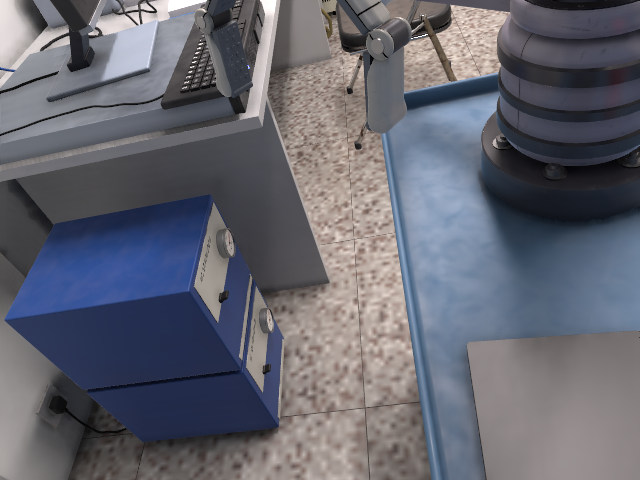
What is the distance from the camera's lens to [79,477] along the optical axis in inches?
53.17

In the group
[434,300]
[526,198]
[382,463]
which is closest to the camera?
[434,300]

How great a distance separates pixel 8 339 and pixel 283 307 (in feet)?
2.390

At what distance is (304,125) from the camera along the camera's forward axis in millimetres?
2285

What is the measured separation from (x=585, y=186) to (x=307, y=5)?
2.245 m

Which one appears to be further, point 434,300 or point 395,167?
point 395,167

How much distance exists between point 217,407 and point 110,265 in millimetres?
441

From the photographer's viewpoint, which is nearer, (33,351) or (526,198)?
(526,198)

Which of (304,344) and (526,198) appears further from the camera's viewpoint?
(304,344)

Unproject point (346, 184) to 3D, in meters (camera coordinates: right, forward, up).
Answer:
(0.100, 1.931, 0.209)

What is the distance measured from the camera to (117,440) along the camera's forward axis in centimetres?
140.1

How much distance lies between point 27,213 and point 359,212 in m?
1.021

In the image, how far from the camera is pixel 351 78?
2340mm

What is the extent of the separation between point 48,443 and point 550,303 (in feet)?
4.261

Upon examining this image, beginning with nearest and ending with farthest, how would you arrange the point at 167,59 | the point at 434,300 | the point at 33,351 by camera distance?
the point at 434,300 < the point at 167,59 < the point at 33,351

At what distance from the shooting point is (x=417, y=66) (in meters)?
2.411

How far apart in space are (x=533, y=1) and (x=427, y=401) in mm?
372

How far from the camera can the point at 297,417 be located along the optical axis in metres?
1.324

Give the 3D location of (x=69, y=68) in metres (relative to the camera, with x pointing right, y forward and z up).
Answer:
(-0.530, 1.087, 0.363)

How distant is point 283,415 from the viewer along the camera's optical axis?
1.337 metres

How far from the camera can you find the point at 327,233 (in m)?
1.771

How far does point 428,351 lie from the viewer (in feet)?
1.637

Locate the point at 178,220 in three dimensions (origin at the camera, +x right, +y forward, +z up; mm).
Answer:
(-293, 1062, 40)
